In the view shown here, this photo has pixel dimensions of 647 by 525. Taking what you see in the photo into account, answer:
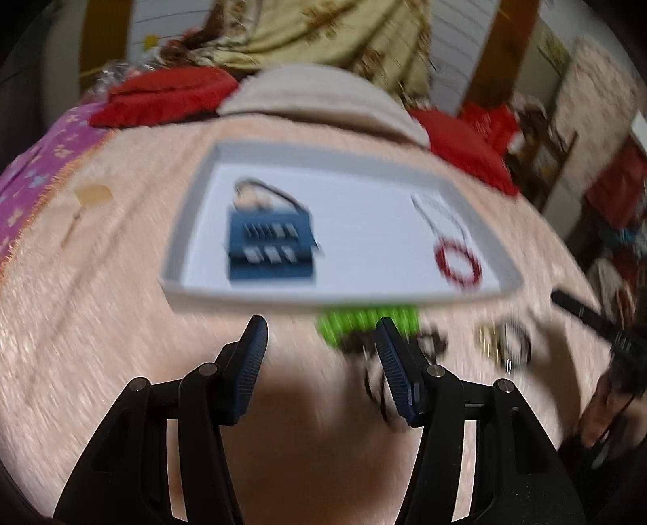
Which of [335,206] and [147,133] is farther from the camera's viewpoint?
[147,133]

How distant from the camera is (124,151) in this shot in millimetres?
259

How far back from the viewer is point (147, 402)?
0.056 meters

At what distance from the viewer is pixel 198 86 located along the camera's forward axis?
1.094 feet

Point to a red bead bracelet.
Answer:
[458,263]

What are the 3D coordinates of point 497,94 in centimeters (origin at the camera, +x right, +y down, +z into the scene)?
(103.1, -98.9, 89.9)

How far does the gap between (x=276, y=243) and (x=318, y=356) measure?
81 millimetres

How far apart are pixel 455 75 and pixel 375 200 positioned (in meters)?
1.309

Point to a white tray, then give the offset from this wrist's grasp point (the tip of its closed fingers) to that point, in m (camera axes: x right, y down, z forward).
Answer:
(181, 225), offset (-0.100, -0.064, 0.029)

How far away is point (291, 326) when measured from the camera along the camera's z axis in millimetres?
157

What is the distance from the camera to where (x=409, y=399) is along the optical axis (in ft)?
0.212

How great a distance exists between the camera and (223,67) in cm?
58.2

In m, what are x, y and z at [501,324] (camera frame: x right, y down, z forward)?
(0.186, 0.061, 0.201)

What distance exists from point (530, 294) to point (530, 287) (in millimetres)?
16

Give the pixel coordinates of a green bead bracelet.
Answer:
(367, 321)

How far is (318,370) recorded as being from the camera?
140 mm

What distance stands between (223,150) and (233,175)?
0.135 feet

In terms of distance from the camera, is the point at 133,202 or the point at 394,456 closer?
the point at 394,456

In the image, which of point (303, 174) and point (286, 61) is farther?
point (286, 61)

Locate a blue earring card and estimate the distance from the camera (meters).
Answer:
[268, 246], 0.168 meters

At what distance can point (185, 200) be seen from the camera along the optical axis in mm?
166
